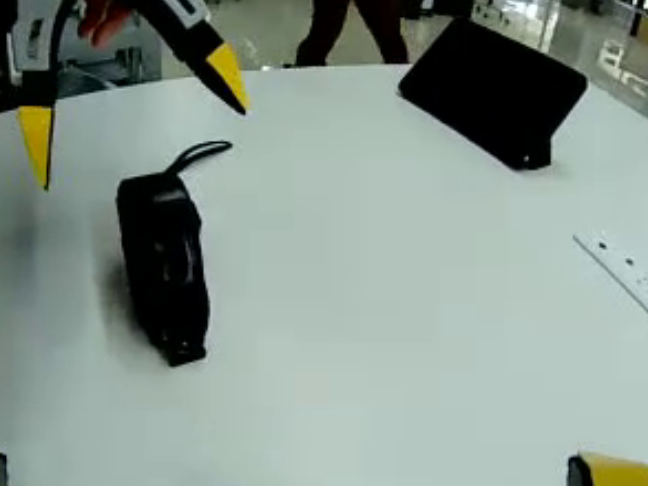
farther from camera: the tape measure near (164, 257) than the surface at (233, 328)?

No.

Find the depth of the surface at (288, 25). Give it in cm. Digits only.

361.9

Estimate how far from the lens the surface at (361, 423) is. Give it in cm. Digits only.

25.0

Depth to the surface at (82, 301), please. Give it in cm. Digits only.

28.7

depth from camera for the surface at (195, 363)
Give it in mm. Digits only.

266

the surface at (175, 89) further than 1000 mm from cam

No.

